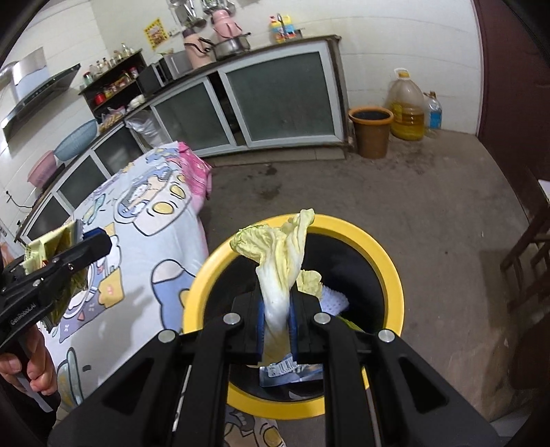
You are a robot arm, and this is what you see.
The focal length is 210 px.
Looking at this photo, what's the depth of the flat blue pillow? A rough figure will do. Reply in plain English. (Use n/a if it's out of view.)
n/a
Locate the limp cabbage leaf with one point. (Use n/a if it's out of view.)
<275, 254>
